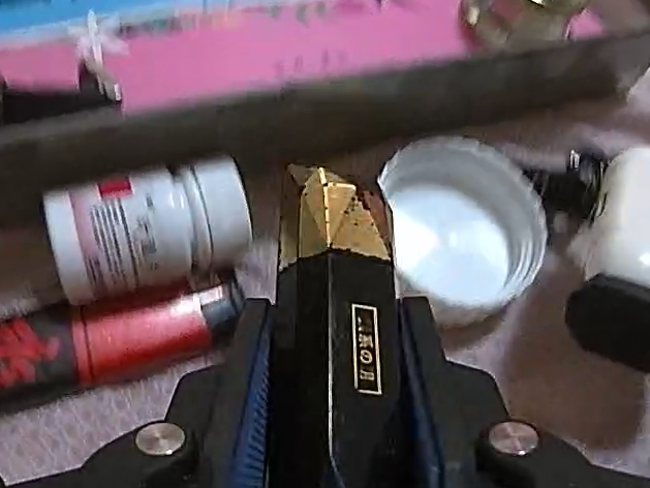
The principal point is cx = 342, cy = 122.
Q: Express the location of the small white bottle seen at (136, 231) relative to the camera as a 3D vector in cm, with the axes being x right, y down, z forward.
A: (-4.5, 1.7, 13.5)
